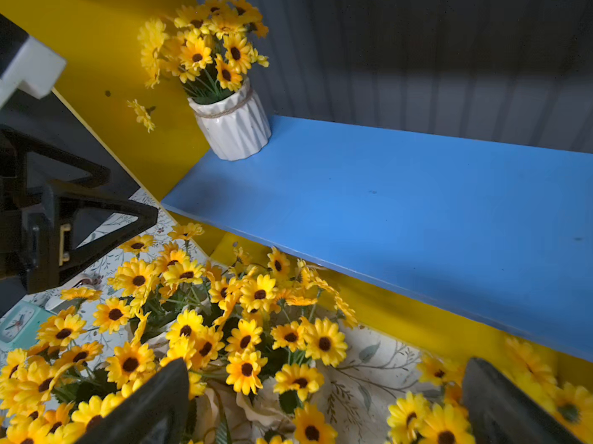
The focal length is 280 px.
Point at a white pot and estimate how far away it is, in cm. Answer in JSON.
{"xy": [231, 120], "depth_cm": 36.9}
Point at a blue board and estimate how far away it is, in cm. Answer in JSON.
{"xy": [487, 229], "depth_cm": 27.6}
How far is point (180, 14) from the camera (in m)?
0.317
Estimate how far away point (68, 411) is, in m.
0.251
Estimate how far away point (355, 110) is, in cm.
63.3
